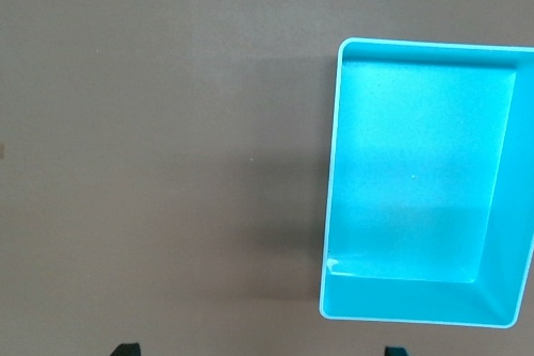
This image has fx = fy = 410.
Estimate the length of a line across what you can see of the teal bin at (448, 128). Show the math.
Actual size: about 32.0 cm
Opposite edges: (437, 323), (458, 44)
Size in the image = sqrt((458 - 437)^2 + (323 - 44)^2) = 280 px
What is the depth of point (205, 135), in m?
0.543
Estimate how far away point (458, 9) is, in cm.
49.2
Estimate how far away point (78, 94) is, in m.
0.532
